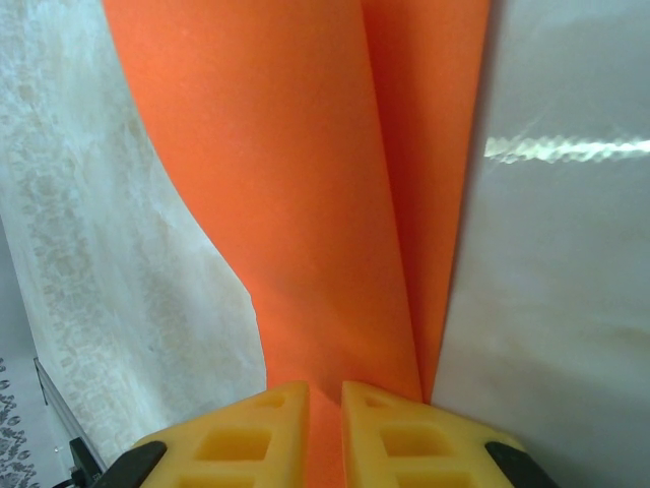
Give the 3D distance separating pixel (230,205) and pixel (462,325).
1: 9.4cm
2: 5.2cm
2: 5.2cm

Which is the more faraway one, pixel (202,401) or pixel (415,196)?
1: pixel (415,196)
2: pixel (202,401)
2: pixel (202,401)

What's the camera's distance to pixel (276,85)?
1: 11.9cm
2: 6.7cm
2: 6.7cm

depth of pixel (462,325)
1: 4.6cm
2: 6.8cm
2: 6.8cm

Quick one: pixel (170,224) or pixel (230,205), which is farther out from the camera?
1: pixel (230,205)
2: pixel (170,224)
2: pixel (170,224)

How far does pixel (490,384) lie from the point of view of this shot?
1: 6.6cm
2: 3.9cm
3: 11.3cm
1: 6.6cm

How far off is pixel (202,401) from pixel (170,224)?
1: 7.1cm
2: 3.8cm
1: 7.1cm

